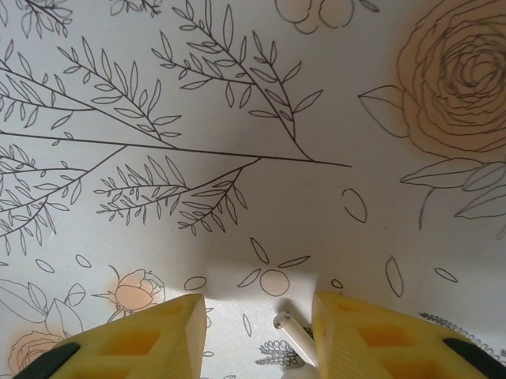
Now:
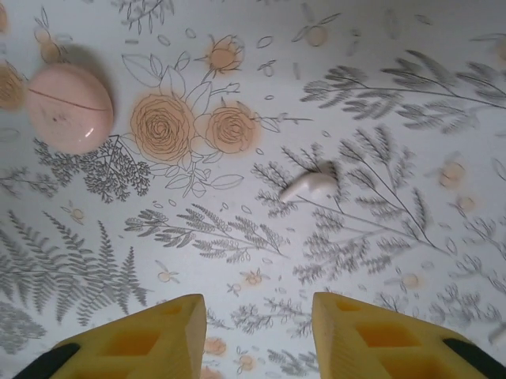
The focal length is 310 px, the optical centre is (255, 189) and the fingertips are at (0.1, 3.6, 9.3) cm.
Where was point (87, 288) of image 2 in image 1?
out of view
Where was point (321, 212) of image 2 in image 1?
out of view
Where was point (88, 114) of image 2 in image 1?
out of view
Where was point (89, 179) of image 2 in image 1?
out of view
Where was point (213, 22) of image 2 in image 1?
[115, 250]
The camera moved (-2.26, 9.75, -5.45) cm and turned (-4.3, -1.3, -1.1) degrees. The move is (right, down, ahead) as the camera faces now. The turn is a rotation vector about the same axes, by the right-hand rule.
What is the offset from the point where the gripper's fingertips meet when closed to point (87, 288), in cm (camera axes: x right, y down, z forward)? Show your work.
Match in image 1: out of view, so can't triangulate
Depth by eye: about 23.2 cm
Right of the camera: about -12.7 cm
Down from the camera: about 7.5 cm
Offset = (right, down, depth) - fingertips = (-12.7, 7.5, 23.2) - (0.1, 3.6, 9.3) = (-12.8, 3.9, 13.9) cm
Is that point where the fingertips would close? no
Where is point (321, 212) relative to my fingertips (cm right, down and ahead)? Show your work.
Match in image 1: out of view, so can't triangulate
Depth by eye: about 18.0 cm
Right of the camera = (x - centre x) * depth / focal length = (321 - 255) * 18.0 / 310 = 3.8 cm
Down from the camera = (y - centre y) * depth / focal length = (212 - 189) * 18.0 / 310 = 1.3 cm
Offset = (right, down, depth) - fingertips = (3.8, 1.3, 18.0) - (0.1, 3.6, 9.3) = (3.7, -2.3, 8.7) cm
Is that point where the fingertips would close? no
